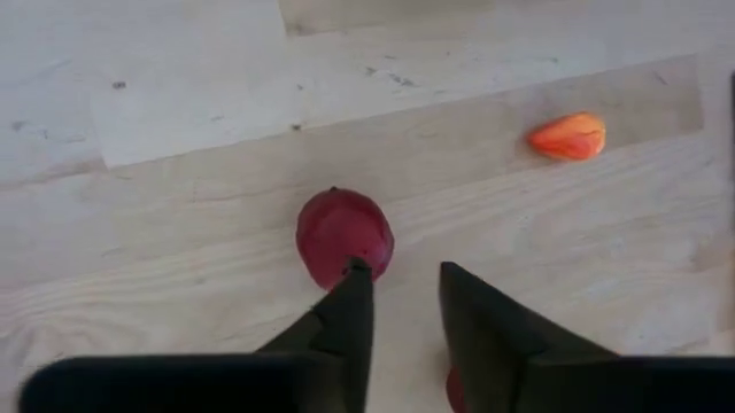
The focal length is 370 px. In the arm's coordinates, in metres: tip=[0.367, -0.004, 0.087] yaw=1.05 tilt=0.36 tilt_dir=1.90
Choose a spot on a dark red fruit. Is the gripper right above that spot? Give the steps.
Dark red fruit: at (343, 233)
Spot straight below the gripper: (365, 245)
Error right in the picture ≈ -0.009 m
Error up in the picture ≈ 0.005 m
Picture right, in the arm's axes = (cos(yaw), sin(yaw)) = (cos(1.05), sin(1.05)) = (0.498, 0.867)
Picture up, in the arm's axes = (-sin(yaw), cos(yaw)) = (-0.867, 0.498)
Move = error right * picture right + error up * picture up = -0.009 * (0.498, 0.867) + 0.005 * (-0.867, 0.498) = (-0.009, -0.005) m
New position = tip + move = (0.367, -0.004) + (-0.009, -0.005) = (0.358, -0.009) m
Length of the move = sqrt((-0.009)^2 + (-0.005)^2) = 0.010 m
Lined up (within 0.02 m)? 0.010 < 0.02, so yes
